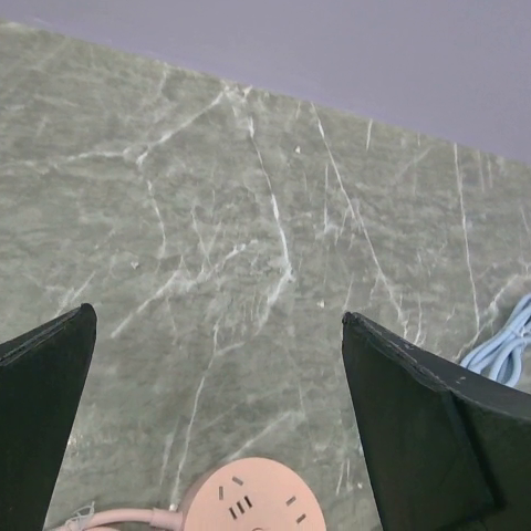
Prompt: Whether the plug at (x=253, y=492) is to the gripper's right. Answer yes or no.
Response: Yes

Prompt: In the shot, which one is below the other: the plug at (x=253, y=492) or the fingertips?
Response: The plug at (x=253, y=492)

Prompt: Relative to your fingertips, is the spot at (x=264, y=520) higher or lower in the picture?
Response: Lower

